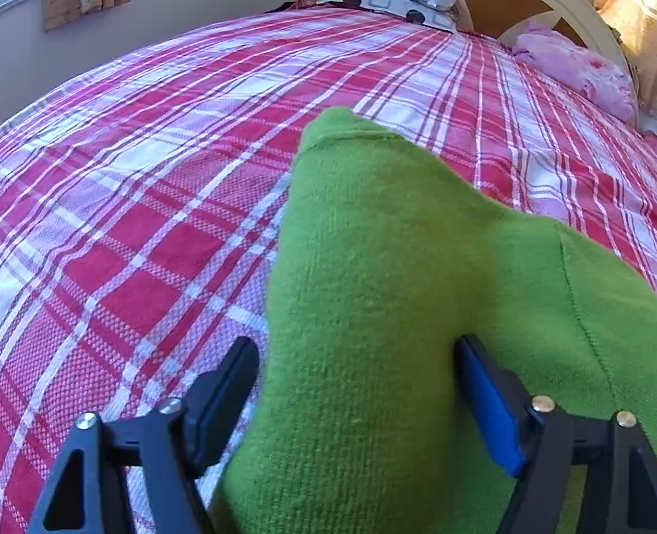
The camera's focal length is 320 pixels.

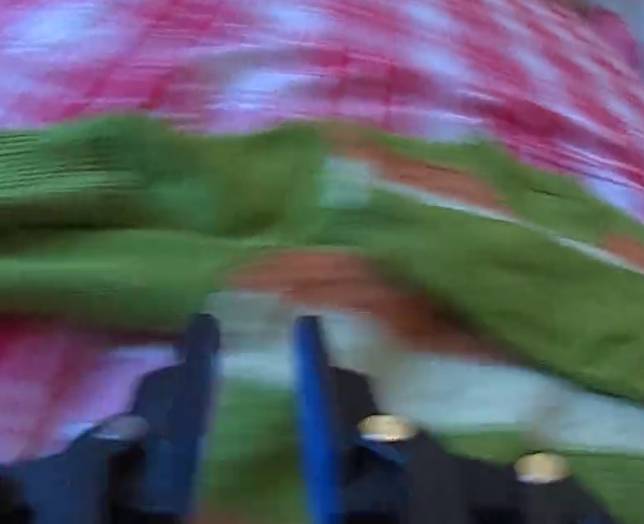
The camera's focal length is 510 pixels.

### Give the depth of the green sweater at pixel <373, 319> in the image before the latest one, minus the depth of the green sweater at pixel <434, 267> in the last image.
-5.2 inches

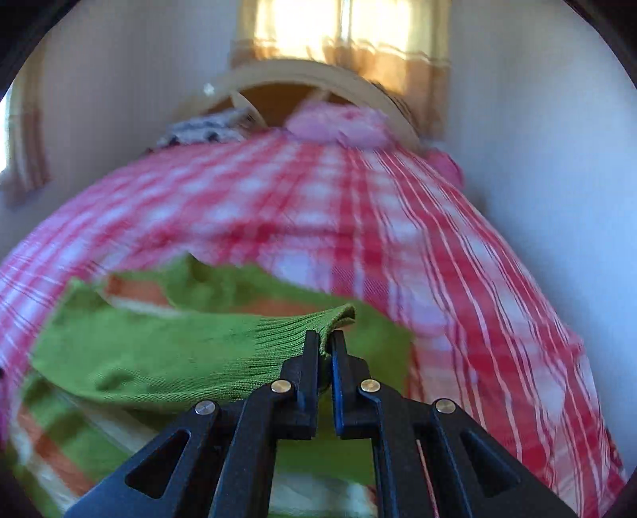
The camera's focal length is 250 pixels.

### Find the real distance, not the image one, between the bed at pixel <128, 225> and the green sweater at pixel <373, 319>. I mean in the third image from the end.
5.9 inches

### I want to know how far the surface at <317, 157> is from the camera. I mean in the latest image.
33.1 inches

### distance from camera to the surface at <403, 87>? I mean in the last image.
46.9 inches

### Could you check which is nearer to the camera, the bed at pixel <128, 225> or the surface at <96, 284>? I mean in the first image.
the surface at <96, 284>

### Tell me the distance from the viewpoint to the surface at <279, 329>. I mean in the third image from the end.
3.4 inches

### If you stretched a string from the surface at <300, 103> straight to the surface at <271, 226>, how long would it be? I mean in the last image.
56.0 inches

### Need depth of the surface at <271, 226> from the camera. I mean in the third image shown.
15.4 inches

